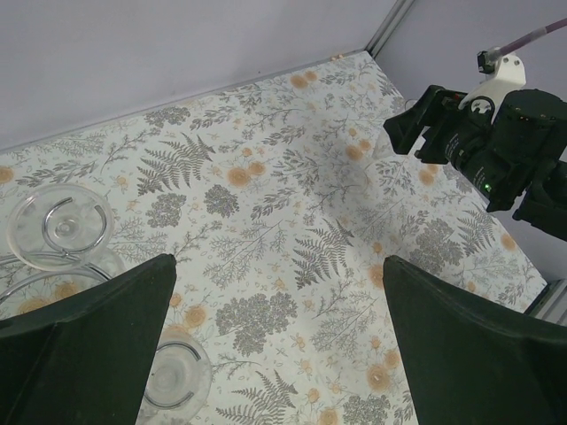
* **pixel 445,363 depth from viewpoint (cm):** 9.3
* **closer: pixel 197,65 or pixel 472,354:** pixel 472,354
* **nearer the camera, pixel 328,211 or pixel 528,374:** pixel 528,374
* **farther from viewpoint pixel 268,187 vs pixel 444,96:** pixel 268,187
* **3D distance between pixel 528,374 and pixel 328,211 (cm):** 59.6
